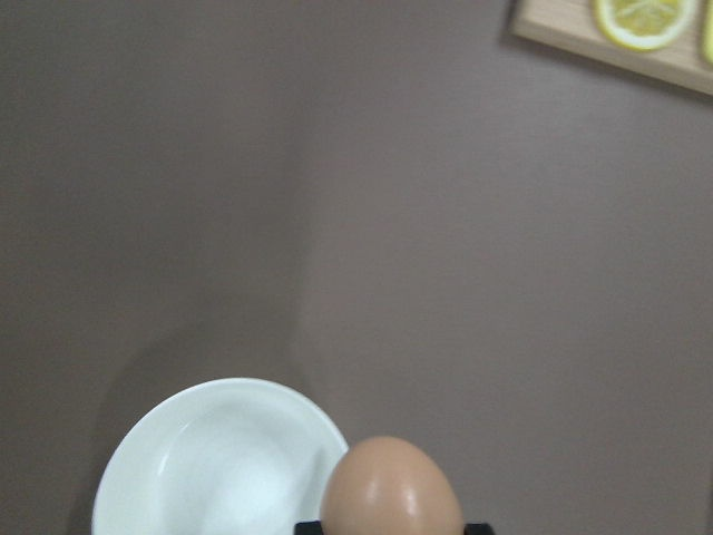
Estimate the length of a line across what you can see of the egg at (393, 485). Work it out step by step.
Real size ≈ 3.7 cm
Endpoints: (326, 485), (450, 485)
Apparent size = 450 - 326 = 124 px
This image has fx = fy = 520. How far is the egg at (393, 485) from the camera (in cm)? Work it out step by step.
Distance = focal length × real size / apparent size = 520 × 3.7 / 124 = 15.5 cm
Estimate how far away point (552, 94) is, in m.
0.314
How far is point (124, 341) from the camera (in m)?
0.279
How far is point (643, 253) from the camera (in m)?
0.313
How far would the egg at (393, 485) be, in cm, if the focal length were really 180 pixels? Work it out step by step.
Distance = focal length × real size / apparent size = 180 × 3.7 / 124 = 5.4 cm
